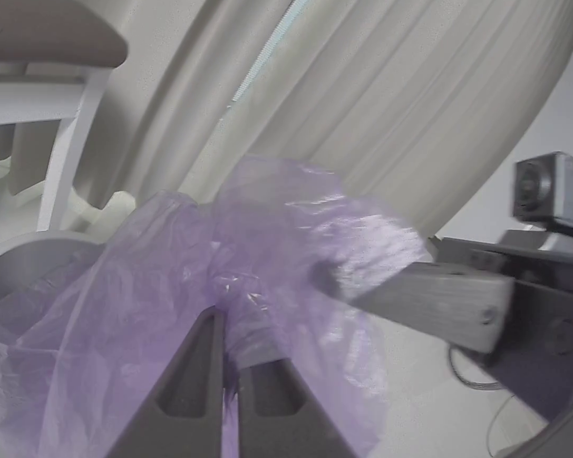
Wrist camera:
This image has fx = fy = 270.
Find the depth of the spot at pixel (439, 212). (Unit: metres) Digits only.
2.404
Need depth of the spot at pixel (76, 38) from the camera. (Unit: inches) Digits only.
5.4
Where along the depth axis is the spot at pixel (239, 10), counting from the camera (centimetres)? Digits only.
36.7
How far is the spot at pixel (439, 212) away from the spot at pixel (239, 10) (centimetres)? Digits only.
252.0
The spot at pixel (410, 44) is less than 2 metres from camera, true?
Yes
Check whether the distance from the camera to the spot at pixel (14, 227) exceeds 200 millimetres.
Yes
